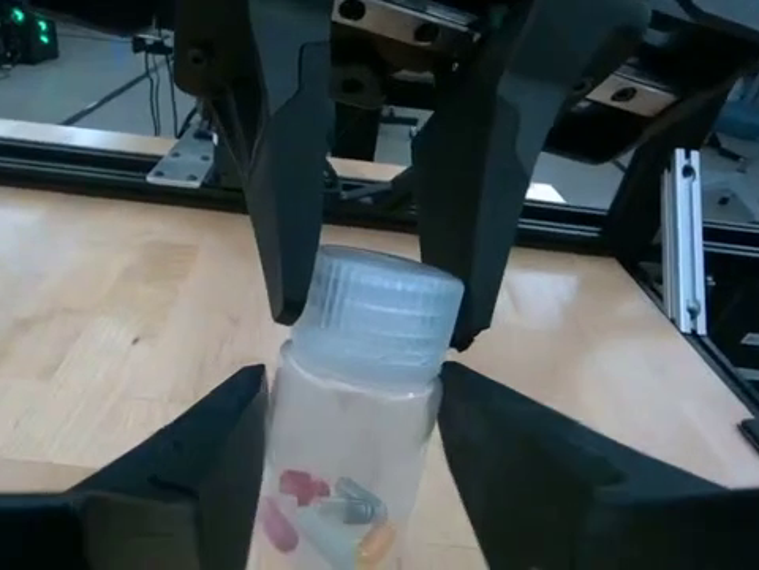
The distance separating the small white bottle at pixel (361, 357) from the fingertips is 0.7 in.
